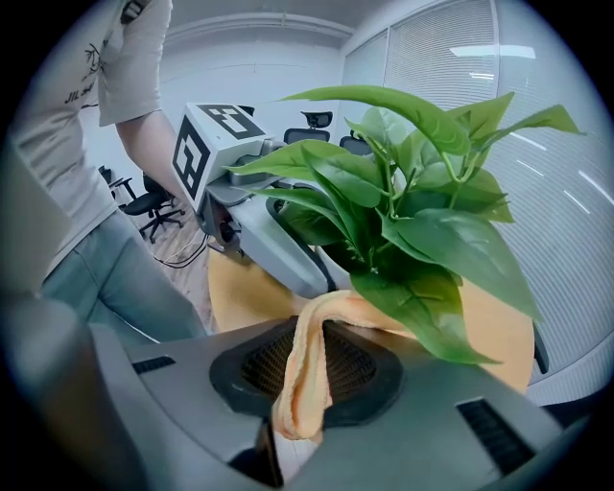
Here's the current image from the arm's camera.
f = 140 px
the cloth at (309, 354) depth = 92 mm
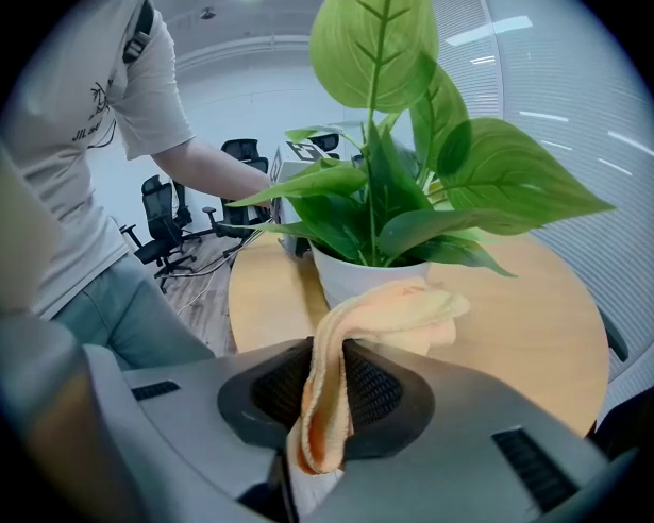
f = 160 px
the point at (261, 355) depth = 75 mm
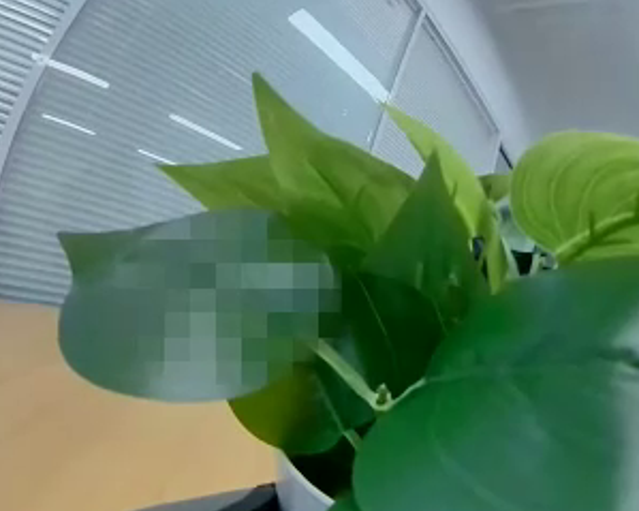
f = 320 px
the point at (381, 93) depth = 1399 mm
